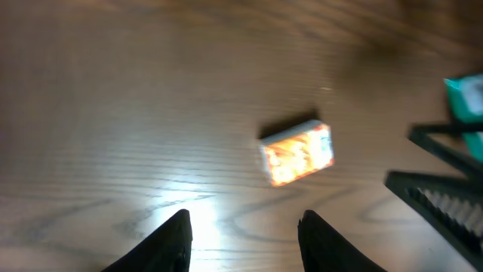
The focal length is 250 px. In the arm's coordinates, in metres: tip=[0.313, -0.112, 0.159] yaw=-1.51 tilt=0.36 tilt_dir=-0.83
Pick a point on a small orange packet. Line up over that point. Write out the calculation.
Small orange packet: pixel (297, 153)
Going straight down, the gripper lands at: (195, 131)
Offset right in the image ≈ 0.103 m
Offset up in the image ≈ -0.023 m
Image right, in the arm's axes = (cos(yaw), sin(yaw)) = (cos(-1.51), sin(-1.51)) = (0.061, -0.998)
Image up, in the arm's axes = (-sin(yaw), cos(yaw)) = (0.998, 0.061)
Move = offset right · image right + offset up · image up = 0.103 · (0.061, -0.998) + (-0.023) · (0.998, 0.061) = (-0.017, -0.104) m
Target = tip + move = (0.313, -0.112) + (-0.017, -0.104) = (0.296, -0.216) m
Length of the move = √((-0.017)² + (-0.104)²) = 0.105 m
Already lined up (within 0.02 m)? 0.105 ≥ 0.02, so no
